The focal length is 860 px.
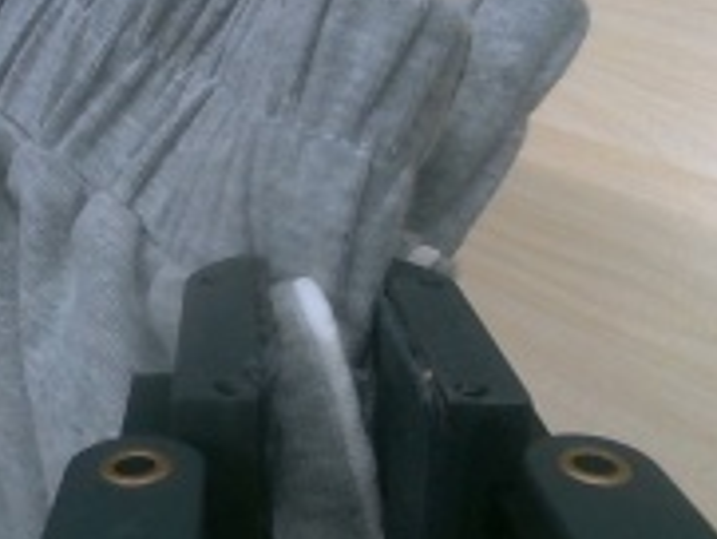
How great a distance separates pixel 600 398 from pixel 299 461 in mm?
146

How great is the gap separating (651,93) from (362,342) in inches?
8.79

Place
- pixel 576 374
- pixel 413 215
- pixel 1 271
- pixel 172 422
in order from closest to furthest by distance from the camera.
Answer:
pixel 172 422 → pixel 413 215 → pixel 1 271 → pixel 576 374

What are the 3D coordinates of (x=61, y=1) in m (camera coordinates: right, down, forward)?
(-0.052, -0.047, 0.145)

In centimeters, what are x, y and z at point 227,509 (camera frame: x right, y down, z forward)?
(-1.1, 2.0, 7.2)

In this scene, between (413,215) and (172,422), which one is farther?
(413,215)

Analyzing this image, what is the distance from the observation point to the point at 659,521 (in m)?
0.066

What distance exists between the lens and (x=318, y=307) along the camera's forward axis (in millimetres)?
101

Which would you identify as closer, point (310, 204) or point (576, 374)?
point (310, 204)

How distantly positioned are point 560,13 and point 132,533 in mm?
89

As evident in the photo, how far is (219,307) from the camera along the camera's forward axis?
89 mm

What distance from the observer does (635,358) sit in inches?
9.11

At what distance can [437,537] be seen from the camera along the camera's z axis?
0.076m

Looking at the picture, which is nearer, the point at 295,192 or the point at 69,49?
the point at 295,192

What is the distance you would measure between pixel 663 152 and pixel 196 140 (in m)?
0.185

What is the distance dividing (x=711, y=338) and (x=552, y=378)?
0.133ft

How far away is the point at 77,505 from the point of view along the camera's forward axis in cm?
6.0

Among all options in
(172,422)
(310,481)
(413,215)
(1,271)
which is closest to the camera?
(172,422)

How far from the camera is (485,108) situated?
0.119 meters

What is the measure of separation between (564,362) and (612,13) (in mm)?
152

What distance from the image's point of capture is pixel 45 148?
0.462 ft

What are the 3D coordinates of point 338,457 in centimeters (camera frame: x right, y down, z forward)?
(-0.2, 2.1, 9.5)

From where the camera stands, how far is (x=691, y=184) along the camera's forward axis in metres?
0.267
